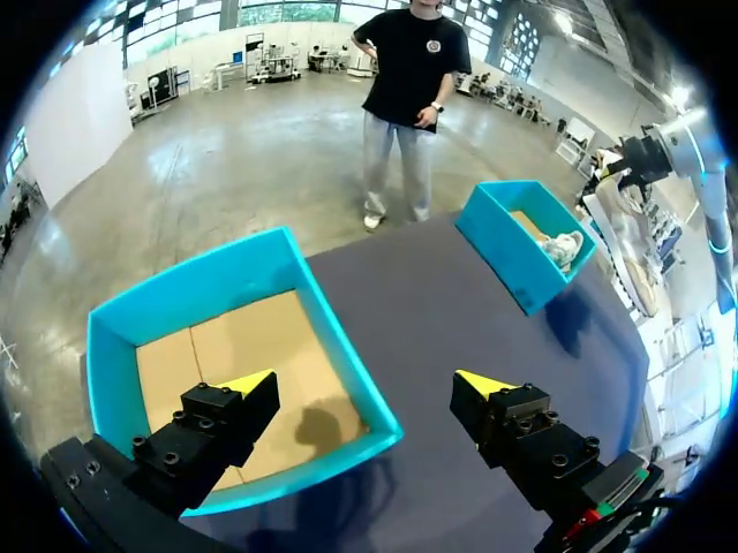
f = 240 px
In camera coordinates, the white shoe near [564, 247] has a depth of 47.8 cm.
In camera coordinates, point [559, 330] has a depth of 46.2 cm.
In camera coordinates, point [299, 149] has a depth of 223.7 cm.
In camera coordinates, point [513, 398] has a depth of 6.8 cm.
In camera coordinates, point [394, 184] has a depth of 203.8 cm.
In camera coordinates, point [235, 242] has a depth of 29.0 cm.
